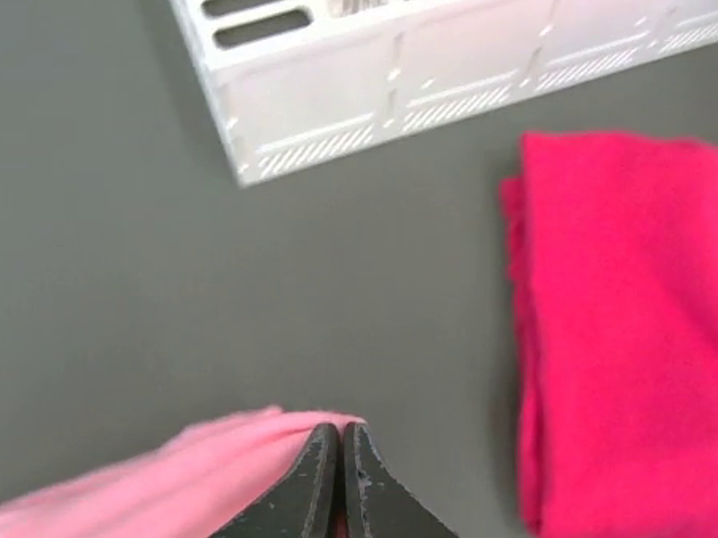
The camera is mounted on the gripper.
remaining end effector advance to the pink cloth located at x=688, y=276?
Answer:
5.2 inches or so.
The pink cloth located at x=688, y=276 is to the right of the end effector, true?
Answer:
yes
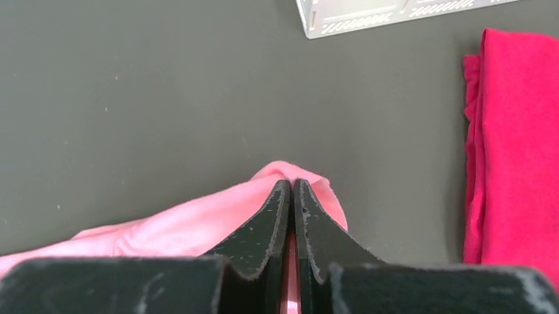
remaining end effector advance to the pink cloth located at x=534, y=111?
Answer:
4.6 inches or so.
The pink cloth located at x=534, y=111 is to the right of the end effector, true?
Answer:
yes
